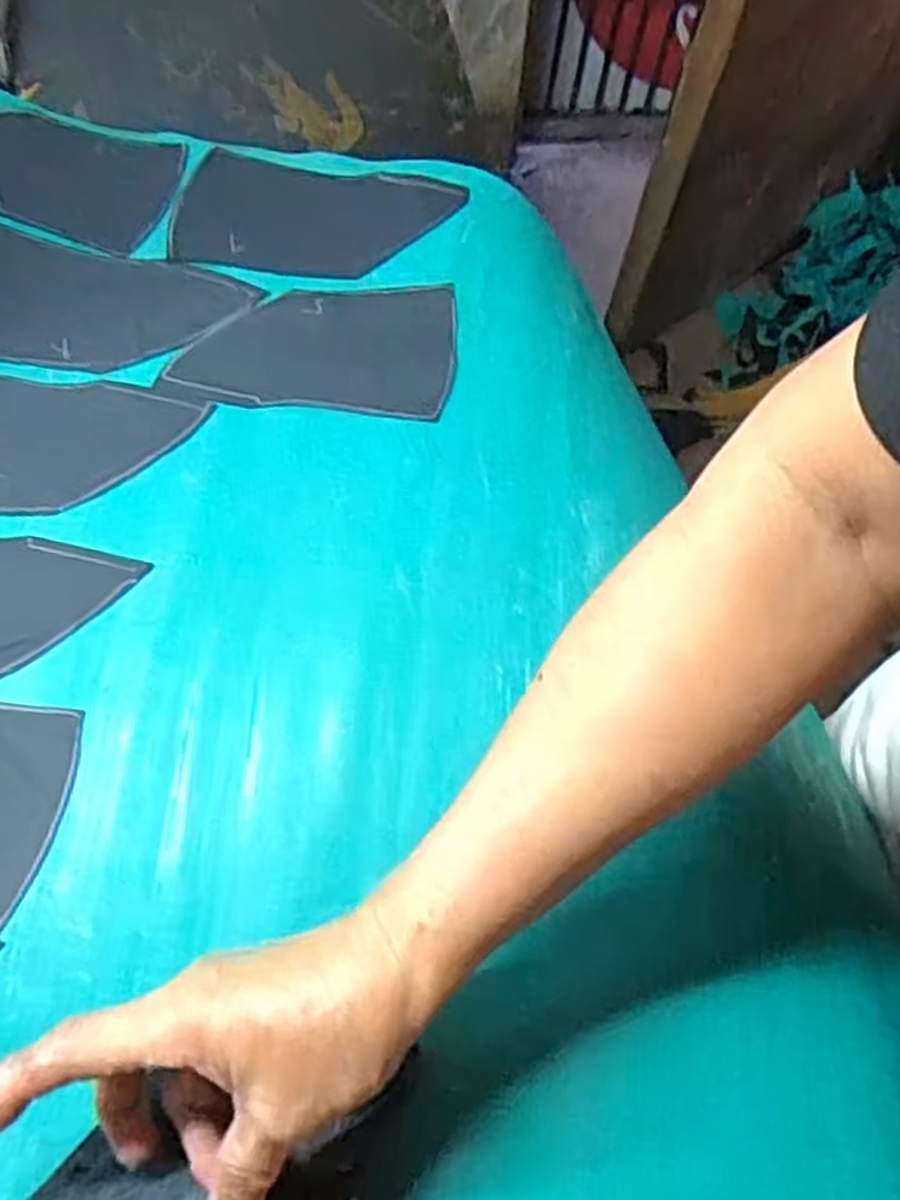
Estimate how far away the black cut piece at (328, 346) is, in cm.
53.5
